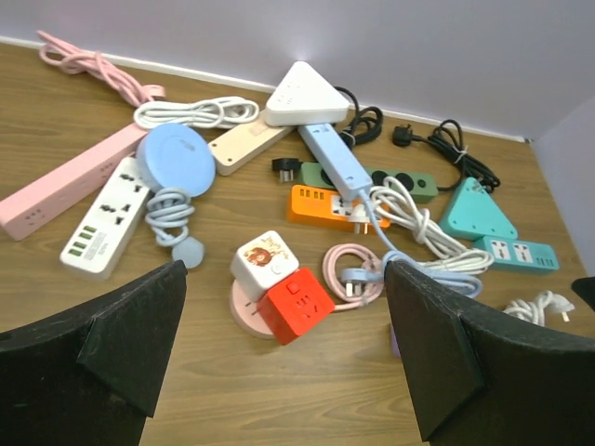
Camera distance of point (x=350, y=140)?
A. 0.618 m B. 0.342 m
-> A
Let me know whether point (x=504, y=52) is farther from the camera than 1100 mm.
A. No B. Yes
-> A
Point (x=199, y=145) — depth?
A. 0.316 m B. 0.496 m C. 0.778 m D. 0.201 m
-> B
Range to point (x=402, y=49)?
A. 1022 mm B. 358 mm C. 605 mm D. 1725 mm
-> C
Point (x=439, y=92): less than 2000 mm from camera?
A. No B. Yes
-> B
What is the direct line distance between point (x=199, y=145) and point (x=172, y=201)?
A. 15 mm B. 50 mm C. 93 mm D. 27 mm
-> C
